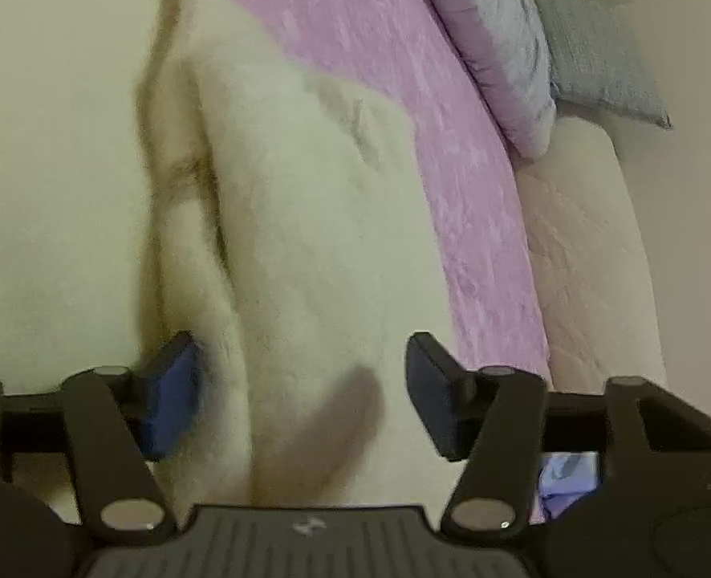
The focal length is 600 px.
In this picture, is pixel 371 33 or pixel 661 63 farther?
pixel 661 63

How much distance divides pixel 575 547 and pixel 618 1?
2035 millimetres

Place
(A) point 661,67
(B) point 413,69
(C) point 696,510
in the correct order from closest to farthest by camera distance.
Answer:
(C) point 696,510 < (B) point 413,69 < (A) point 661,67

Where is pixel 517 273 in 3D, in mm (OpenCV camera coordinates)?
(298, -24, 1079)

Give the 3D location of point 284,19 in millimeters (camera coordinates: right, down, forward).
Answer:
(-48, -186, 385)

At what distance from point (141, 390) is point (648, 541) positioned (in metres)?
0.083

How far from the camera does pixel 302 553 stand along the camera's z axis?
60 mm

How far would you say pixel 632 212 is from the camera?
1357 mm

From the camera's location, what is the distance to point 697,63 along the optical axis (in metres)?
1.488

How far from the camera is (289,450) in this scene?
5.52 inches

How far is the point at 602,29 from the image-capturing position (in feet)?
4.425

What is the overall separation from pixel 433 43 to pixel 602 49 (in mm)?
702

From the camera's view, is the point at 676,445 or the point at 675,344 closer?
the point at 676,445

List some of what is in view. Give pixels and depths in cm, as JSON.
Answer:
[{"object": "small moulded emblem", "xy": [309, 527], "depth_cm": 6.4}]

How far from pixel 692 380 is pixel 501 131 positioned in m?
0.769

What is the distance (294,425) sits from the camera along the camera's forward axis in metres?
0.142

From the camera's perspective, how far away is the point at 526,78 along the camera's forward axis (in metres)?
1.169

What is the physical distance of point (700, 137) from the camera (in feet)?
4.711
